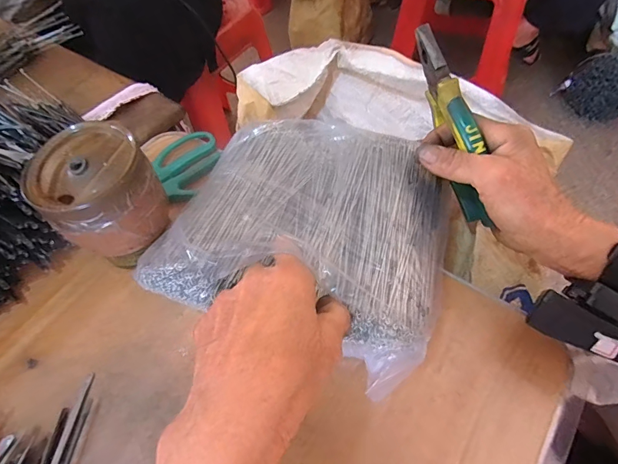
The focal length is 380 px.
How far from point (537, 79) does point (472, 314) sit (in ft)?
4.618

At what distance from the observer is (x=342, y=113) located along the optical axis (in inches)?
17.96

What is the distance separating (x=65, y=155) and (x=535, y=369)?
1.299 feet

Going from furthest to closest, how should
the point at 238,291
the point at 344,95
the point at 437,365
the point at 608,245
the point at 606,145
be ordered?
the point at 606,145 > the point at 344,95 > the point at 437,365 > the point at 608,245 > the point at 238,291

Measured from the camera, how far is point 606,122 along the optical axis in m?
1.292

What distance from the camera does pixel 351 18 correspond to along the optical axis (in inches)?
58.89

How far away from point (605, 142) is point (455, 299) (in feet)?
4.333

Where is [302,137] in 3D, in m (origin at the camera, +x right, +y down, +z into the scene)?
(-0.006, -0.087, 0.350)

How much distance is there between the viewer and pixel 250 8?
0.948m

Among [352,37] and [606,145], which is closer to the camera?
[606,145]

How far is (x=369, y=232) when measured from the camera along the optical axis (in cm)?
27.7

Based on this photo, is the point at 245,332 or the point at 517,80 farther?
the point at 517,80

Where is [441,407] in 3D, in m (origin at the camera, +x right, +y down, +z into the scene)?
(0.096, 0.127, 0.275)

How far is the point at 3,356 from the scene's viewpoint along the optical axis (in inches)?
12.53

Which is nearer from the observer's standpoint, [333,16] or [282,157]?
[282,157]

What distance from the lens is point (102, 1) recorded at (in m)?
0.735

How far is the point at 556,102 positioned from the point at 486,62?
1.282 feet

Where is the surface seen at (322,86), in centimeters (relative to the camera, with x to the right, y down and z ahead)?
(1.6, -17.7, 45.9)

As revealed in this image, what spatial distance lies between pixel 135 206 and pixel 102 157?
43mm

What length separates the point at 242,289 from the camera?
8.52 inches

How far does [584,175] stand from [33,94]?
1.374m

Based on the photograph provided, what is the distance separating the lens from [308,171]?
0.333 meters

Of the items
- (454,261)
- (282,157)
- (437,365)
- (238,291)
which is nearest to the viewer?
(238,291)
